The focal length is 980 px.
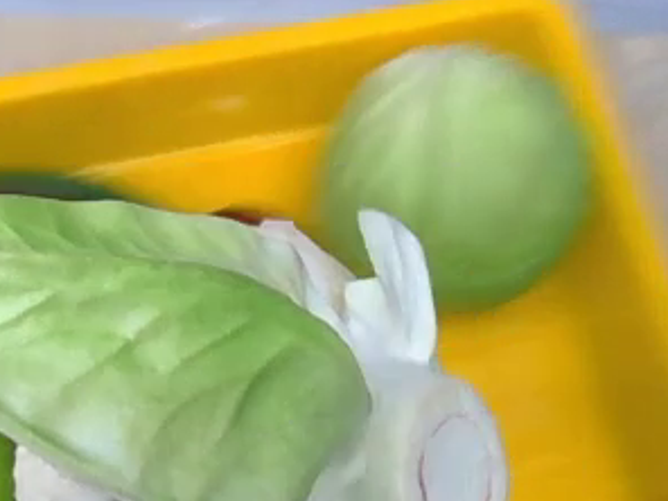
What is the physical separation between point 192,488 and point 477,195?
0.237m

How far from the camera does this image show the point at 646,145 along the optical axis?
0.456 m

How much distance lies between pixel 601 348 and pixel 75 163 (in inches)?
8.76

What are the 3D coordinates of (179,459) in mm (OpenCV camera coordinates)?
(-18, 25, 113)

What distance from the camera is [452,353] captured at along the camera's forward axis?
398 mm

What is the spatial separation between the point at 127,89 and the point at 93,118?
2.2 cm

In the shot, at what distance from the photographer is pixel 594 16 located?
1.566 feet

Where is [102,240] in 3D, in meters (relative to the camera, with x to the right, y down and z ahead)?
(-0.031, -0.001, 0.128)

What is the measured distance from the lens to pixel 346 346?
0.132 metres

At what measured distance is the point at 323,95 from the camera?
40.9cm

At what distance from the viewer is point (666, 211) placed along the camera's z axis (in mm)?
444

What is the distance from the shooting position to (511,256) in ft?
1.127

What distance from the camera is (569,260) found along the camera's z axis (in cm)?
39.7

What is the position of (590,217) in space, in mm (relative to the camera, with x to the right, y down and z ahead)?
(94, -12, 379)

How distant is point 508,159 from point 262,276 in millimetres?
216

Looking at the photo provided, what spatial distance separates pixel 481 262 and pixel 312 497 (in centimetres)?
22.0

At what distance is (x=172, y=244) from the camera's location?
133 mm

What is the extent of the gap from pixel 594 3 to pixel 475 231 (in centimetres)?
19.2
